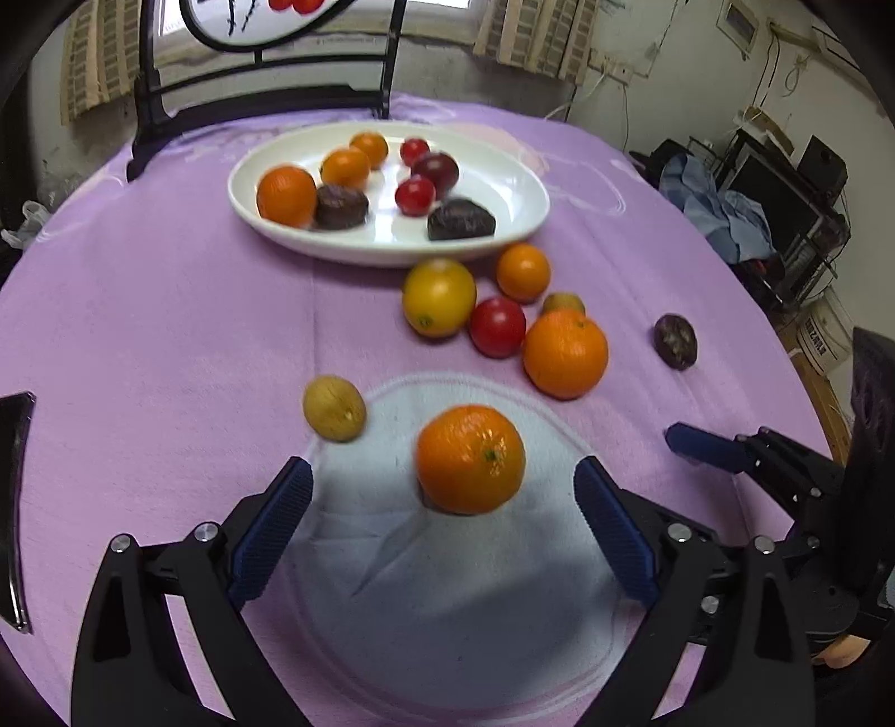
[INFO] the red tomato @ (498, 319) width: 29 millimetres
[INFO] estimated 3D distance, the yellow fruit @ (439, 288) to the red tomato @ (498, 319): 34 millimetres
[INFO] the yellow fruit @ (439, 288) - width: 36 millimetres
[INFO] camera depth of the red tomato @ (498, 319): 171 millimetres
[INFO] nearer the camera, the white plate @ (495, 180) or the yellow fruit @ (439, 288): the yellow fruit
